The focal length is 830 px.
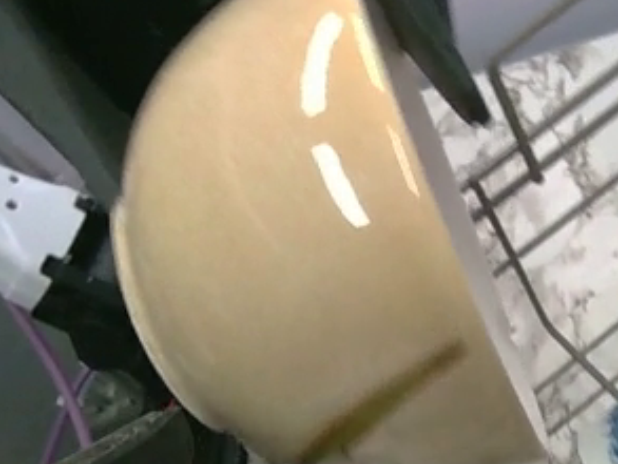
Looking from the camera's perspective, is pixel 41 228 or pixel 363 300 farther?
pixel 41 228

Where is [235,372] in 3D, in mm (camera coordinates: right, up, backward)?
(-12, -24, -141)

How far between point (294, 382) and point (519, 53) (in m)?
0.611

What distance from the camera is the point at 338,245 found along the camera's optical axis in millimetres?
126

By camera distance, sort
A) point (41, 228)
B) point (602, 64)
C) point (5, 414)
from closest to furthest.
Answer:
1. point (41, 228)
2. point (602, 64)
3. point (5, 414)

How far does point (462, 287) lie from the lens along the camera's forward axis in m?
0.122

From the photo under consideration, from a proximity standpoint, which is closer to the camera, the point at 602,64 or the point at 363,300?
the point at 363,300

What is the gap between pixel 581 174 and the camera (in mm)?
564

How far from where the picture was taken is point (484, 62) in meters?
0.723

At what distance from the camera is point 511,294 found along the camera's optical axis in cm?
52.7

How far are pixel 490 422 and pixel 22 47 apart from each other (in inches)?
5.11

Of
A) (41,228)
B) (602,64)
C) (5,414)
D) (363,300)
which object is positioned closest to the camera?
(363,300)

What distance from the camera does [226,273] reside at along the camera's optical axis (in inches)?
5.35

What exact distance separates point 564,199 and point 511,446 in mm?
447

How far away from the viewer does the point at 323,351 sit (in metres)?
0.132

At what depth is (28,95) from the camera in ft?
0.638

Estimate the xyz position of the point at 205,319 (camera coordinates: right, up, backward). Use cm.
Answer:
(-1.6, -1.5, -14.0)

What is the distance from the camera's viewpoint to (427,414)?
134mm

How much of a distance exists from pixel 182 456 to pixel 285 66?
0.070 meters

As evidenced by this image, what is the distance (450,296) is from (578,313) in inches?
15.67

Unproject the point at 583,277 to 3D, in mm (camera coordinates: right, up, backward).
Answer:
(174, -28, -507)

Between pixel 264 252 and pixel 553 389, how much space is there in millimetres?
378
